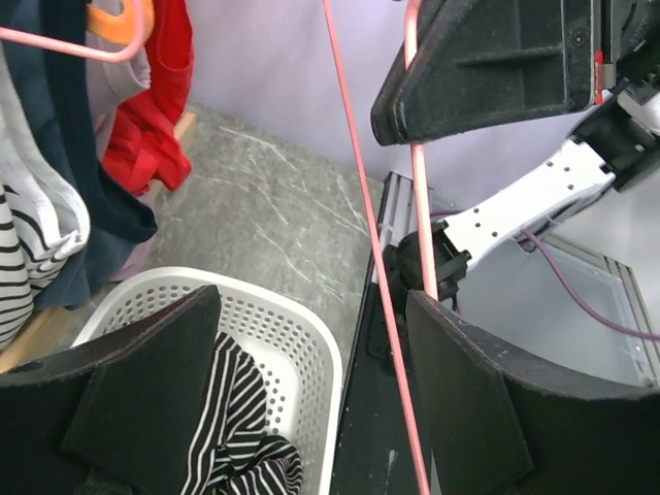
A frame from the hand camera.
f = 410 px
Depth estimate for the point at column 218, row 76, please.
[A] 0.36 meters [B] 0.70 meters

B

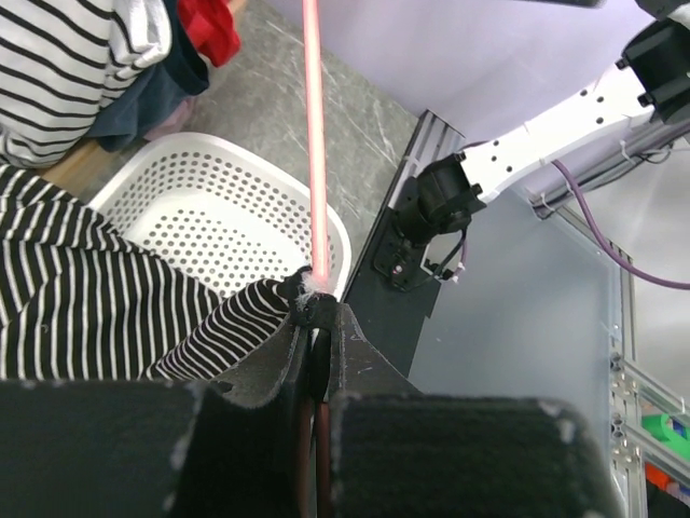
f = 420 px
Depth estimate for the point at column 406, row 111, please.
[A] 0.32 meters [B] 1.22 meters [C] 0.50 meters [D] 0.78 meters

D

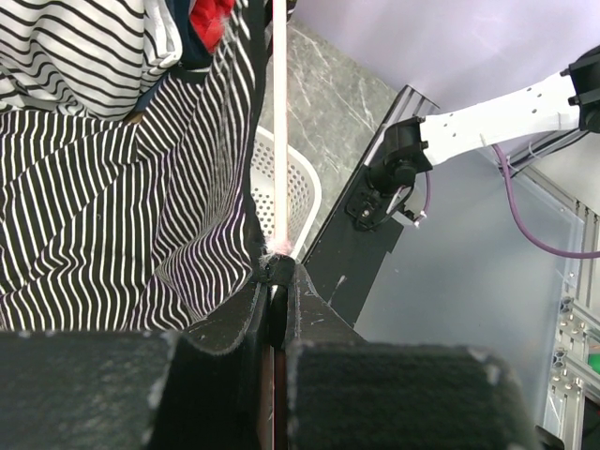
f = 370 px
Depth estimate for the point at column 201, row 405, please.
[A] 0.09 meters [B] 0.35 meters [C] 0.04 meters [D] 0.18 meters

C

